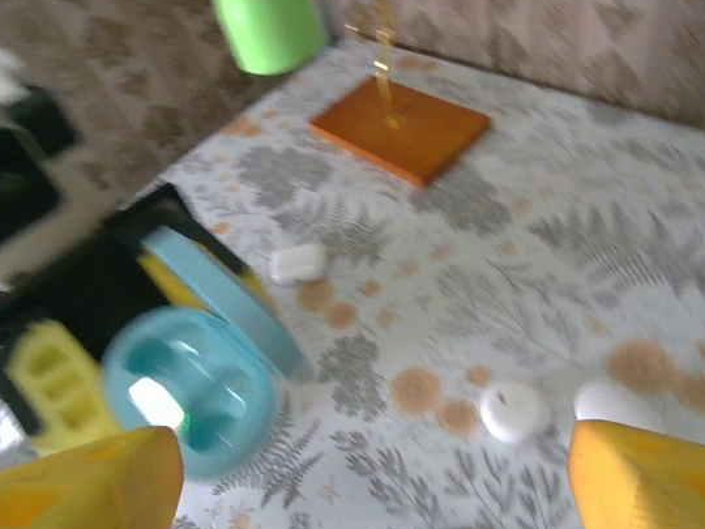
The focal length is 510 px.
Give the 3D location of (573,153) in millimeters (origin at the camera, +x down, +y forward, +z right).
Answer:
(-119, 533, 237)

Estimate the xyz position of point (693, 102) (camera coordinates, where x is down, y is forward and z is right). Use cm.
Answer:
(-16.6, 50.3, 35.1)

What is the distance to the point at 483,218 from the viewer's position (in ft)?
1.681

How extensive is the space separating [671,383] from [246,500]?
33.4cm

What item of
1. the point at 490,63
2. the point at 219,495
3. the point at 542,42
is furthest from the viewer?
the point at 490,63

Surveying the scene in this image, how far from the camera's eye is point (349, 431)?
1.358 ft

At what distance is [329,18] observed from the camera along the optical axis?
2.795 ft

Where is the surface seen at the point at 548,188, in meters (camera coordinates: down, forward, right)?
(-0.078, 0.512, 0.201)

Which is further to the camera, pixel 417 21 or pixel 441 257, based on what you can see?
pixel 417 21

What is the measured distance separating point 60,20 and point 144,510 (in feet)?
2.412

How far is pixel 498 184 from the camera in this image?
535 mm

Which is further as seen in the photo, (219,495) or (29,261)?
(219,495)

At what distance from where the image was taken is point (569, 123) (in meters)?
0.563

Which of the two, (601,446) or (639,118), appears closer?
(601,446)

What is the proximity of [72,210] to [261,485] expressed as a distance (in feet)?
0.947

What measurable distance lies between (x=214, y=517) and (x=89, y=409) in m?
0.288

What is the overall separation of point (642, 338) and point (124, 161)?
717 millimetres

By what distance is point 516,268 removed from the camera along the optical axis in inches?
18.27

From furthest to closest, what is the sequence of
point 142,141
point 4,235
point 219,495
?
point 142,141 > point 219,495 > point 4,235

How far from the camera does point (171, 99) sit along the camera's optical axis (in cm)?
77.5

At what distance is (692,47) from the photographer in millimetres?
470

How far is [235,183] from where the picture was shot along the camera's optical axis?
66.6cm

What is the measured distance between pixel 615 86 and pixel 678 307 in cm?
28.6
